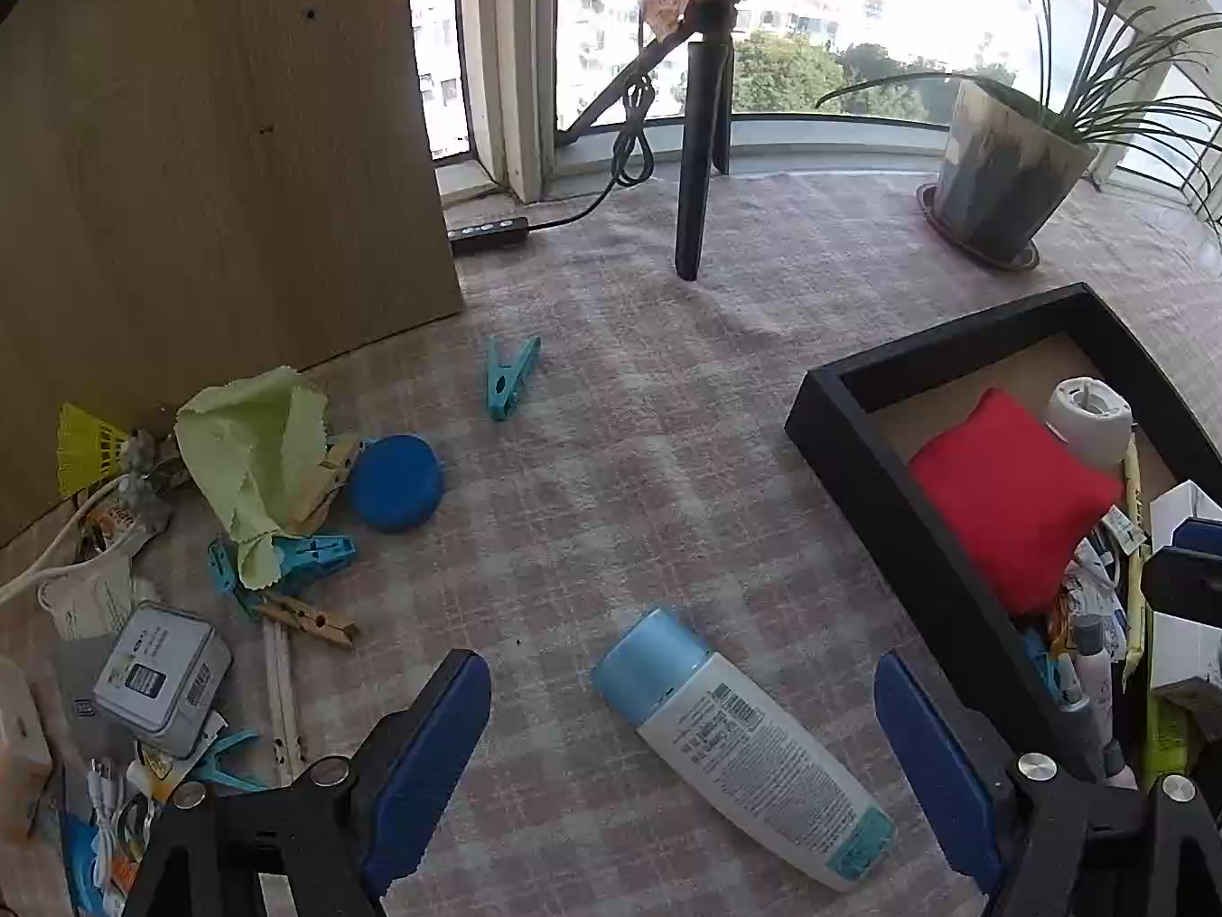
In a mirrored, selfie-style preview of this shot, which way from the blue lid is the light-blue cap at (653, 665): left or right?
left
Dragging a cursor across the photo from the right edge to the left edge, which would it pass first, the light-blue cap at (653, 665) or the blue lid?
the light-blue cap
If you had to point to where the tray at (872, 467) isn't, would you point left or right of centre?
left
